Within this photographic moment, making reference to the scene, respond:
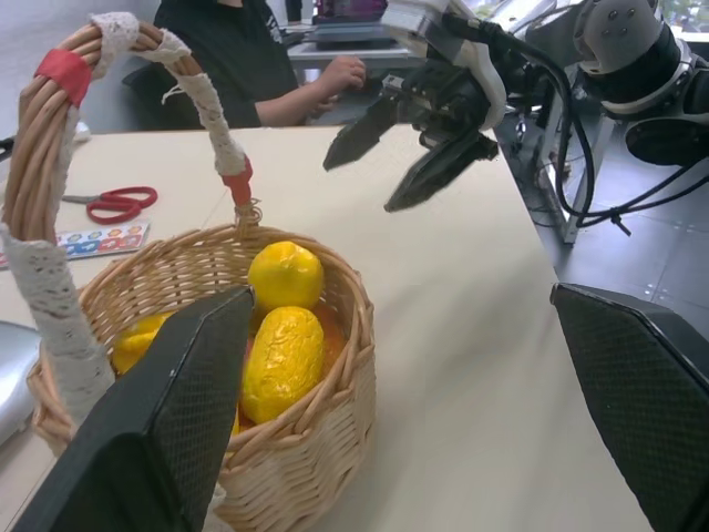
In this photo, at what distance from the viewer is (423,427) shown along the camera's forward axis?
0.31 m

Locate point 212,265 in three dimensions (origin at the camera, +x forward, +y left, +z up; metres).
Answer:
(0.355, 0.116, 0.001)

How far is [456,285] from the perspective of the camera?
0.43m

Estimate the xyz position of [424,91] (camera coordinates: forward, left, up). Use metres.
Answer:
(0.277, -0.045, 0.112)

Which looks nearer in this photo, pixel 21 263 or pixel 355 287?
pixel 21 263

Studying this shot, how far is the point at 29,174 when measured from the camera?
138mm

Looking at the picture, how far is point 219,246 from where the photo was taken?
348 mm

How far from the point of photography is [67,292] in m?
0.15

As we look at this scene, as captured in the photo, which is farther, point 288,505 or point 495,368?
point 495,368

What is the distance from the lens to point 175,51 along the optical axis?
0.661 feet

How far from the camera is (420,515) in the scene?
260 millimetres

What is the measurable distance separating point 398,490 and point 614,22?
0.34 m

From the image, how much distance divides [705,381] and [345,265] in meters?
0.25

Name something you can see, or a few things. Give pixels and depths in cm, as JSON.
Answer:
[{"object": "seated person", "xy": [249, 55], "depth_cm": 98.7}]

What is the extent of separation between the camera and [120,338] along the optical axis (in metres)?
0.32

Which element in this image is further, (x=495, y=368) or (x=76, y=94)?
(x=495, y=368)

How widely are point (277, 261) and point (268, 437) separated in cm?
13.5

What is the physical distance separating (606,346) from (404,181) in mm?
207
